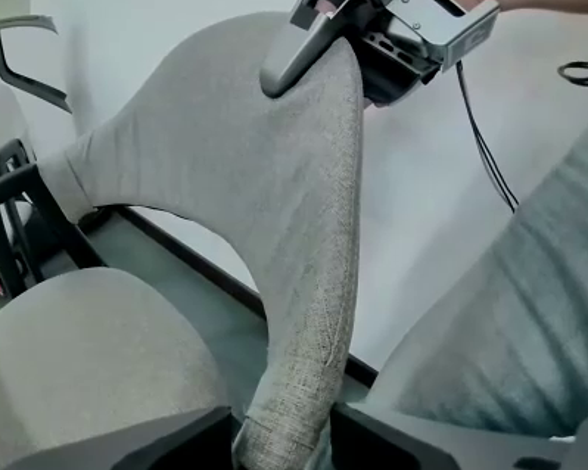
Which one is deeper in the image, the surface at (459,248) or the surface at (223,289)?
the surface at (223,289)
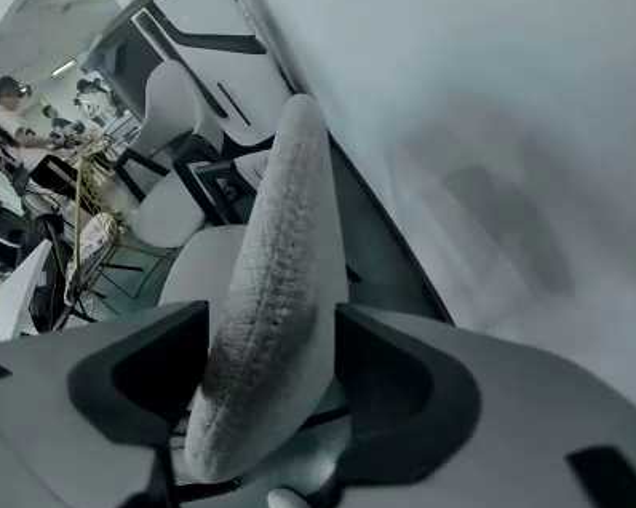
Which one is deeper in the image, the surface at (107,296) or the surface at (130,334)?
the surface at (107,296)
